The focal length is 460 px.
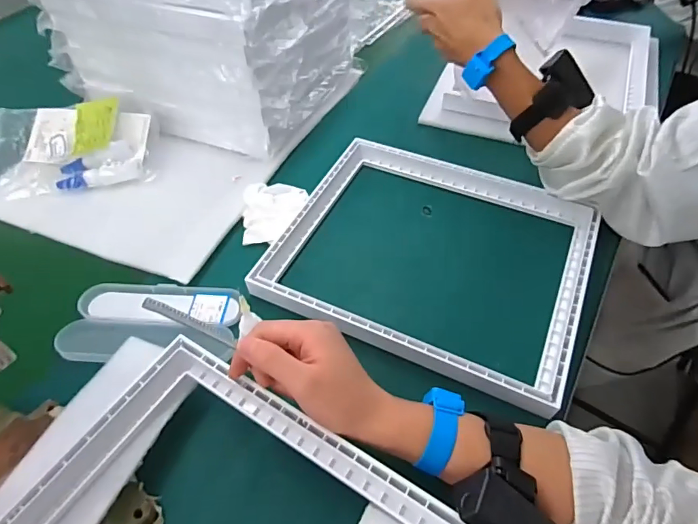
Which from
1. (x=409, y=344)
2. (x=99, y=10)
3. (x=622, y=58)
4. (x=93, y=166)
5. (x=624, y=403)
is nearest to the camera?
(x=409, y=344)

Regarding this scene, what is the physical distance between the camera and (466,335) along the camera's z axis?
1.937ft

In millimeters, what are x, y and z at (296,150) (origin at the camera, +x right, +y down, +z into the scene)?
(-77, -163, 671)

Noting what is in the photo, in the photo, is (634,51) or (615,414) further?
(615,414)

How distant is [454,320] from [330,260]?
0.18m

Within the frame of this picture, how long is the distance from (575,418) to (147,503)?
1109mm

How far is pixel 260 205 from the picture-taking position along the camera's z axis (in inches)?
22.05

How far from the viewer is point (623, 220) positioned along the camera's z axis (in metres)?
0.52

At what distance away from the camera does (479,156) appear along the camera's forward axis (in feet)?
2.18

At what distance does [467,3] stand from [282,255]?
35.1 cm

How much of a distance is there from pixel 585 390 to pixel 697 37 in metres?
0.81

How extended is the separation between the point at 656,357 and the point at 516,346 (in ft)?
1.16

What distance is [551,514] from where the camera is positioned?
320 mm

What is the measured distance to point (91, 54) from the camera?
2.120ft

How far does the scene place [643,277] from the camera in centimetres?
74.2

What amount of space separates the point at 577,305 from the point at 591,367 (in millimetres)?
451

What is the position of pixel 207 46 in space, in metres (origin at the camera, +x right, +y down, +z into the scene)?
(-0.169, -0.258, 0.549)

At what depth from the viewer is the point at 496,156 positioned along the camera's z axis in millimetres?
655

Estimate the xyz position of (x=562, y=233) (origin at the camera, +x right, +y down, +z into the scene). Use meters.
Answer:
(0.258, -0.034, 0.553)

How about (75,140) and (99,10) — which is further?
(75,140)

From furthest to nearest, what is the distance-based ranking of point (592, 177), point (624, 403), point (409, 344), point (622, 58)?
1. point (624, 403)
2. point (622, 58)
3. point (592, 177)
4. point (409, 344)

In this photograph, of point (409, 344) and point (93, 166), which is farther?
point (93, 166)

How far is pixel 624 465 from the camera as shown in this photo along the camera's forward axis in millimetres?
328
